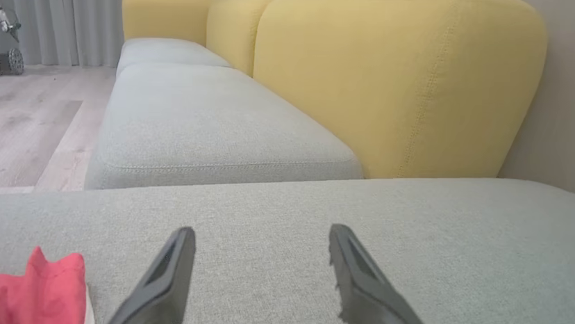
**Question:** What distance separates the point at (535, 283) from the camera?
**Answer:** 32.8 centimetres, roughly.

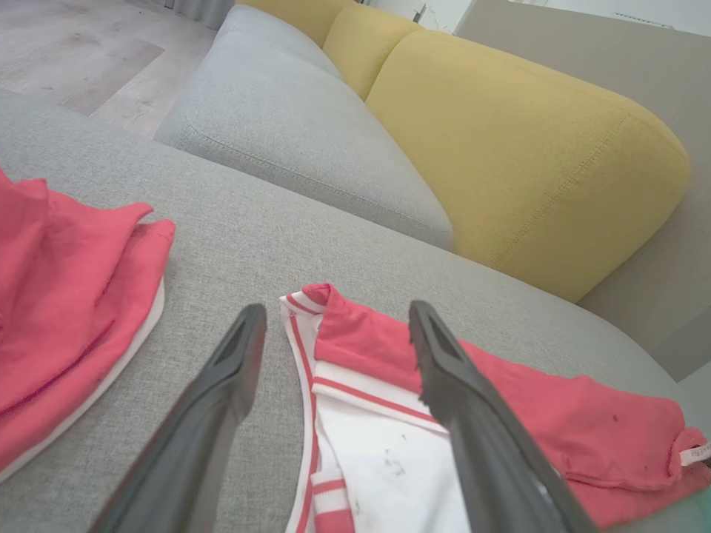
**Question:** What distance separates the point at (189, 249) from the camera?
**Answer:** 23.5 centimetres, roughly.

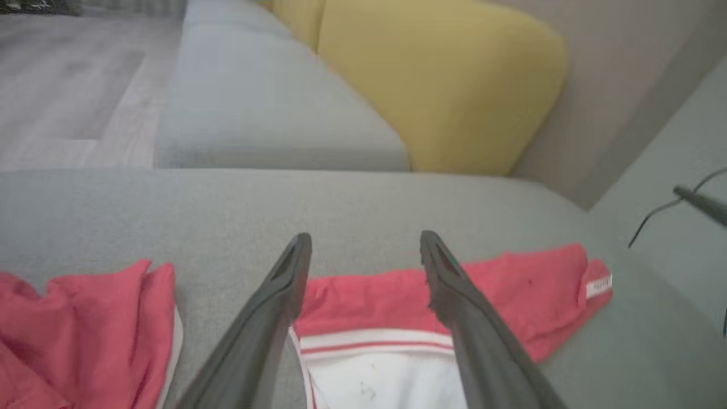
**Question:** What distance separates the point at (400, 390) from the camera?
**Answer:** 20.3 centimetres, roughly.

